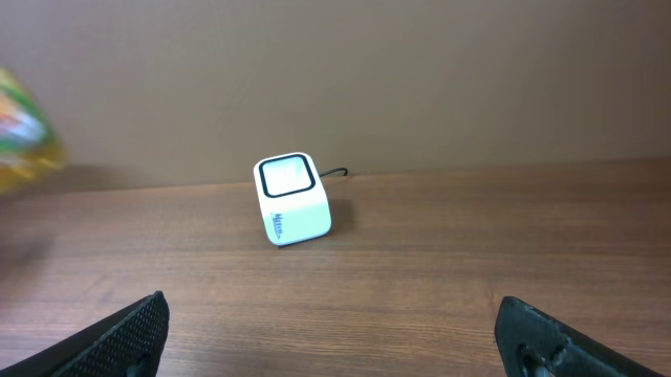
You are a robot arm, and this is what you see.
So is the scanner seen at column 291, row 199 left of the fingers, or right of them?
I'm going with left.
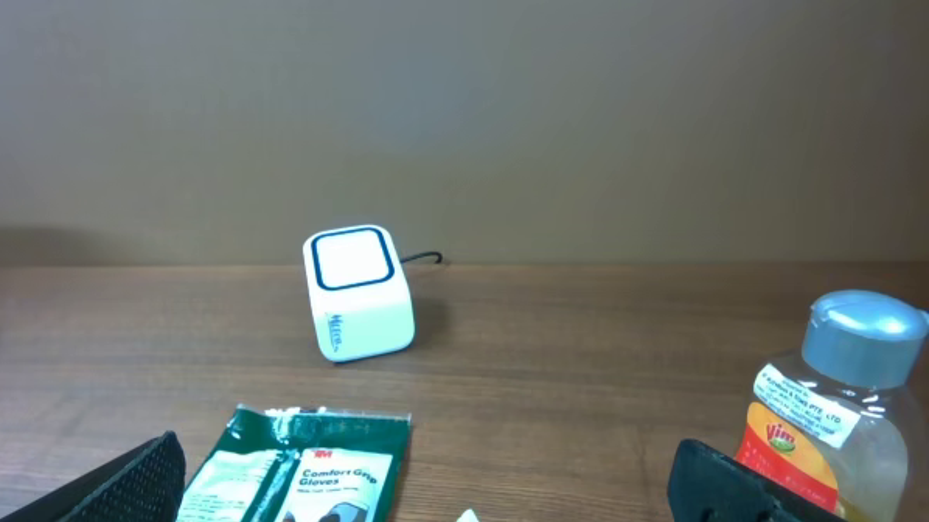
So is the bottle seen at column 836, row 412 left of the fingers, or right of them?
I'm going with right.
